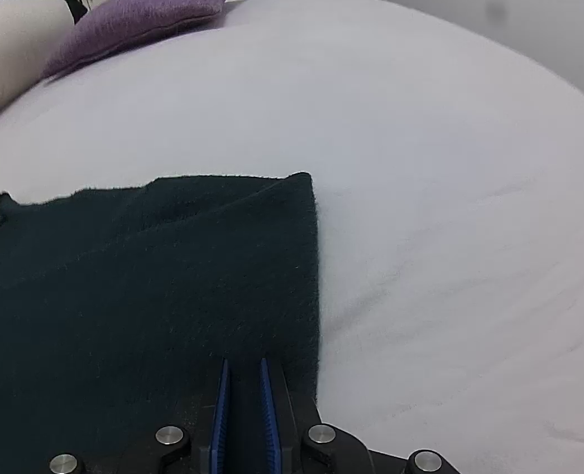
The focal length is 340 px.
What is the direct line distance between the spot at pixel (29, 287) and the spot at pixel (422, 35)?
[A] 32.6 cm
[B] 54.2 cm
B

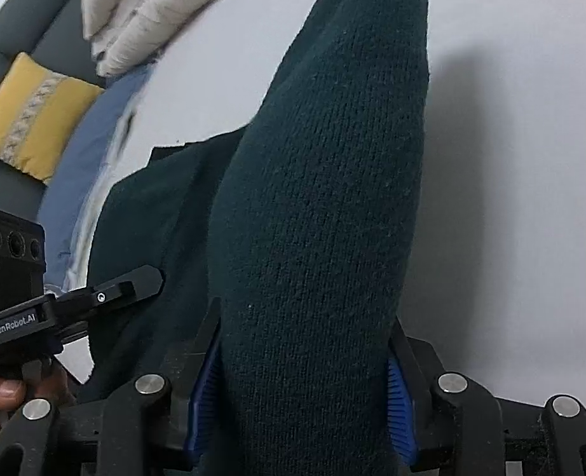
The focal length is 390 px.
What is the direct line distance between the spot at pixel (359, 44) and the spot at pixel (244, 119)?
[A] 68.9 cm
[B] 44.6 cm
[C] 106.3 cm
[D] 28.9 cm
D

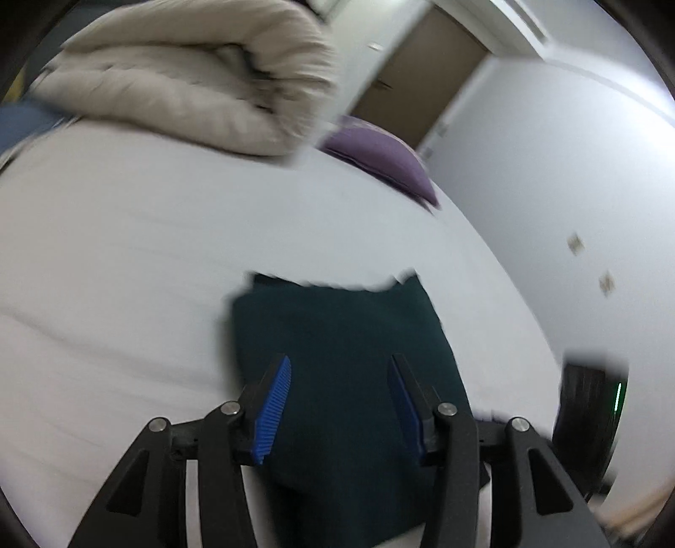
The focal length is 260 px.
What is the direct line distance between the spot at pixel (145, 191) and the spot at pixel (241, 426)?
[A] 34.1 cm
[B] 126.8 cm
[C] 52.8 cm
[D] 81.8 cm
A

